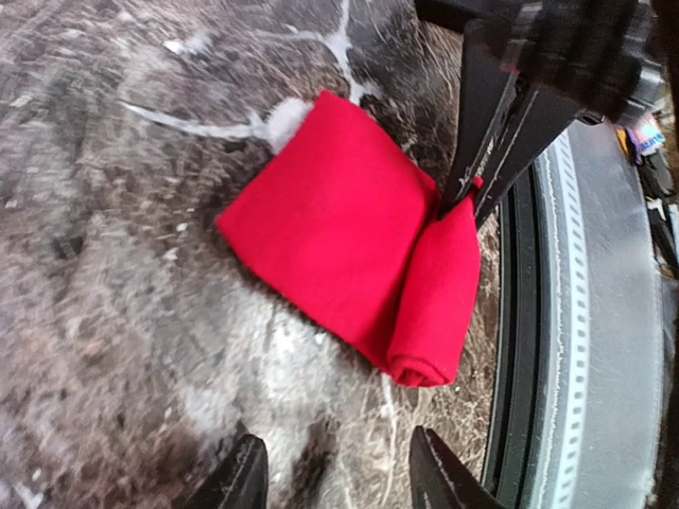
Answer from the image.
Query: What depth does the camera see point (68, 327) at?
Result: 78 mm.
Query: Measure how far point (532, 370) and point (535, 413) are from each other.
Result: 27 mm.
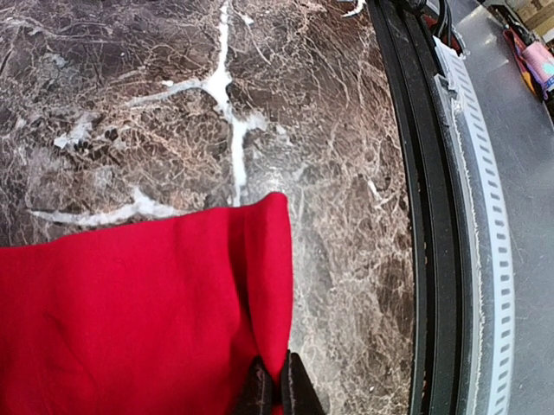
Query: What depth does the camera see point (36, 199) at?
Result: 91 mm.
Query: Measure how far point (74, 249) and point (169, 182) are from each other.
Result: 45 mm.
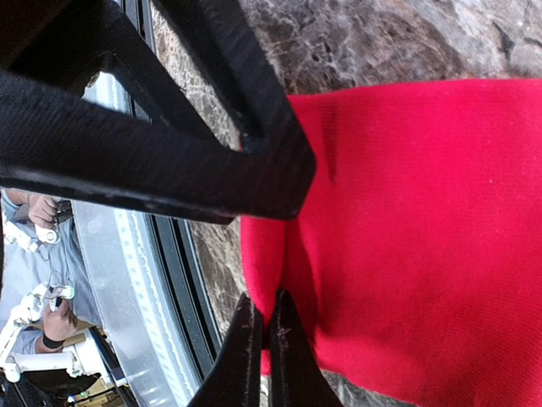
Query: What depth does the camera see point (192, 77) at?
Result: 110 mm.
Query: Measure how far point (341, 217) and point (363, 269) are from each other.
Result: 14 mm.
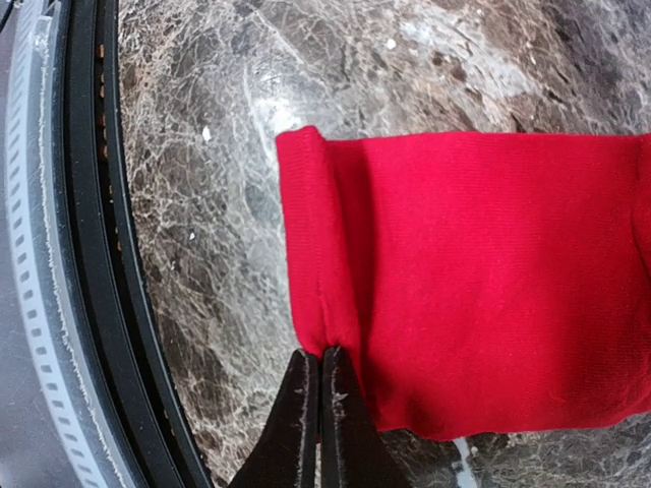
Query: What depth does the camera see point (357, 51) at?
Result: 88 mm.
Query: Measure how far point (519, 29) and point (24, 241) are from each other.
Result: 242 mm.
